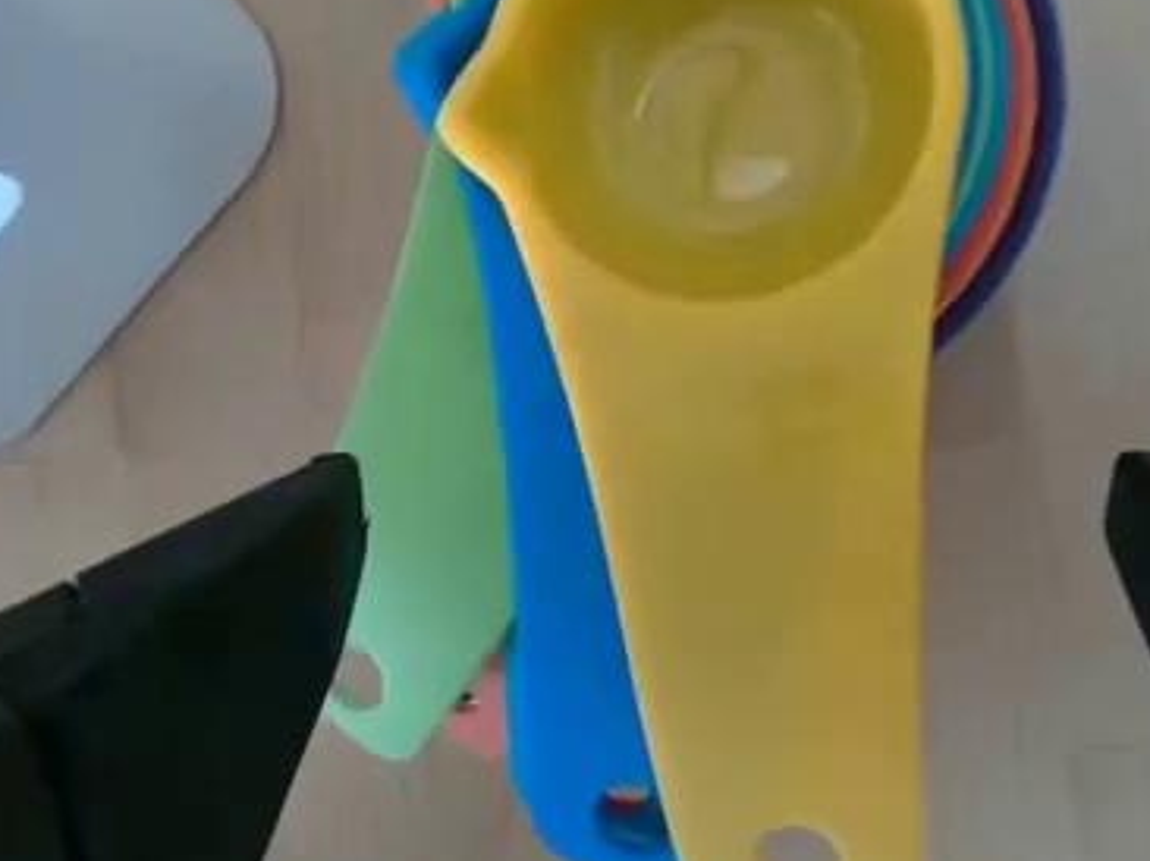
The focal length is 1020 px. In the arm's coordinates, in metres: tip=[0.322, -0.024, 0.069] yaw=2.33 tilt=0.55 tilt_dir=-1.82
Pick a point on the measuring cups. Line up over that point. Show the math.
Measuring cups: pixel (733, 95)
Where the gripper would land: (753, 489)
Gap right in the picture ≈ -0.003 m
Gap up in the picture ≈ 0.049 m
Picture right, in the arm's axes = (cos(yaw), sin(yaw)) = (cos(2.33), sin(2.33)) = (-0.688, 0.725)
Picture up, in the arm's axes = (-sin(yaw), cos(yaw)) = (-0.725, -0.688)
Move = gap right × picture right + gap up × picture up = -0.003 × (-0.688, 0.725) + 0.049 × (-0.725, -0.688) = (-0.033, -0.036) m
Target = tip + move = (0.322, -0.024) + (-0.033, -0.036) = (0.289, -0.060) m
Distance to move = √((-0.033)² + (-0.036)²) = 0.049 m
Lined up before moving (within 0.02 m)? 0.049 ≥ 0.02, so no
